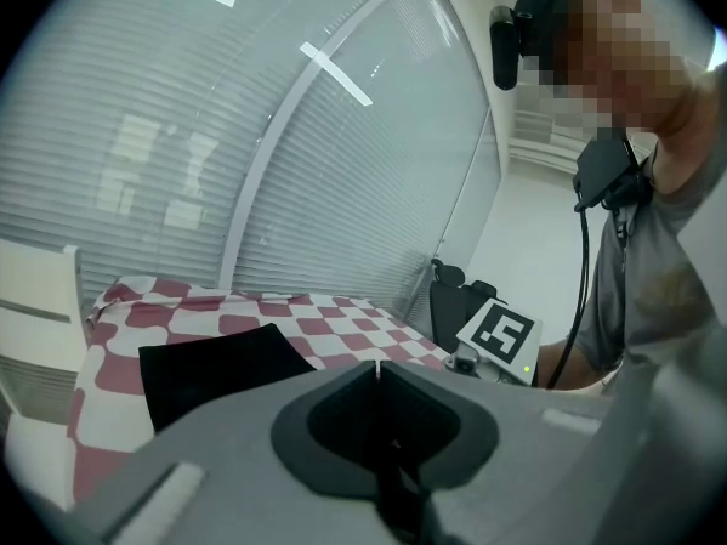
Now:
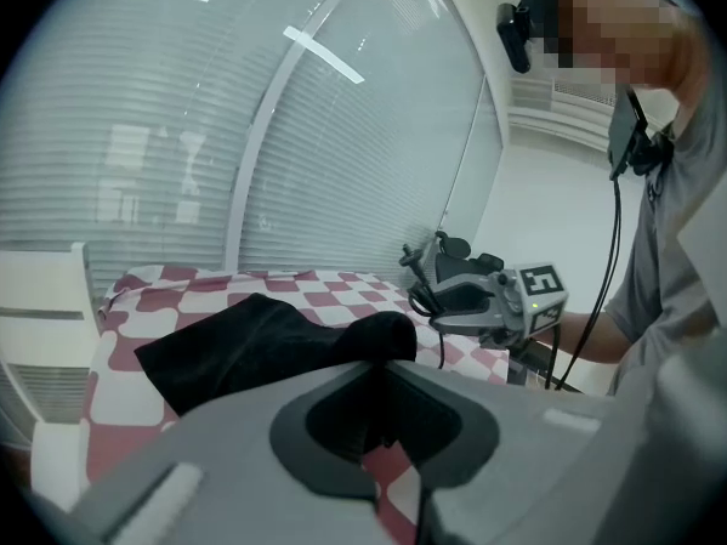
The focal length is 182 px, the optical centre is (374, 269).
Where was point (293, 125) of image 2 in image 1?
[303, 140]
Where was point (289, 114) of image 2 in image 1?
[300, 129]
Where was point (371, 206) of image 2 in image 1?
[372, 228]
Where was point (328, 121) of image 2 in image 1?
[338, 141]
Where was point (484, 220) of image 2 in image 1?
[479, 247]
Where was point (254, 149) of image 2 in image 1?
[263, 160]
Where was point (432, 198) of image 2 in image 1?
[431, 224]
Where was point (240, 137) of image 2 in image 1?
[250, 146]
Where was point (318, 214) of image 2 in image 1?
[319, 231]
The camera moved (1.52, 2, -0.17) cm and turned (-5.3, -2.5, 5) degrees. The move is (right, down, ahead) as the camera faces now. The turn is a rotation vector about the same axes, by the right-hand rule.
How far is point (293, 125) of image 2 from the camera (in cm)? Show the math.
In image 1: (303, 140)
Lens distortion: too large to triangulate
Depth by eye ≈ 37.7 cm
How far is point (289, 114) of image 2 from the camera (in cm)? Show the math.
In image 1: (300, 129)
Lens distortion: too large to triangulate
Depth by eye ≈ 35.6 cm
